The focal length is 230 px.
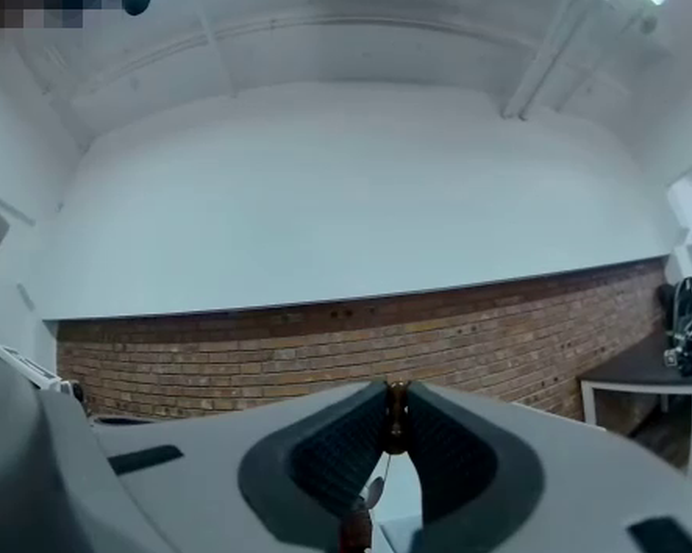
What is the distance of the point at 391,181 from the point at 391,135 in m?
0.386

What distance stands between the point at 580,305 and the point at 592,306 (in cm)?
13.7

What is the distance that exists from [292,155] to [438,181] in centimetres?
86.7

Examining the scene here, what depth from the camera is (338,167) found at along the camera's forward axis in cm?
127.1

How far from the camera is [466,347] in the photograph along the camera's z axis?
3.567 feet

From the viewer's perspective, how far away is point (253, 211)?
1.223 m

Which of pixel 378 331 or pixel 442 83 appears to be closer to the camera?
pixel 378 331

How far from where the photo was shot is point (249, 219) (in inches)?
47.69

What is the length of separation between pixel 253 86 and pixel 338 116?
785 millimetres

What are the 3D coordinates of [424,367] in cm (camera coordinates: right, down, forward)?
(37.4, 45.9, 108.0)

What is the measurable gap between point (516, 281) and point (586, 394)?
86.2 centimetres

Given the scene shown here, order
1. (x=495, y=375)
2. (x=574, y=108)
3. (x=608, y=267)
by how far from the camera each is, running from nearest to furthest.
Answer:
(x=495, y=375) → (x=608, y=267) → (x=574, y=108)

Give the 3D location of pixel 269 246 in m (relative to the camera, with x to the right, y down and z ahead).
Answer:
(-0.380, -0.148, 1.162)

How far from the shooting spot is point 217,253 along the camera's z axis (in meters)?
1.170

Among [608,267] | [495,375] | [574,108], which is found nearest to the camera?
[495,375]

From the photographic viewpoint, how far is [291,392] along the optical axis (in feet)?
3.598

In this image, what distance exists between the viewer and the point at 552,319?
107.5 centimetres

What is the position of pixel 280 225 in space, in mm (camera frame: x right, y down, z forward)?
(-336, -254, 1189)

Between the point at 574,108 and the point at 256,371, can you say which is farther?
the point at 574,108

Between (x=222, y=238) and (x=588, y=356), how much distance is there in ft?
7.507

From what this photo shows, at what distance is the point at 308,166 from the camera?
1.286 meters

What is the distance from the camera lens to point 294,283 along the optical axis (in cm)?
110.2

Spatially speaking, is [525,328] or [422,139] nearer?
[525,328]
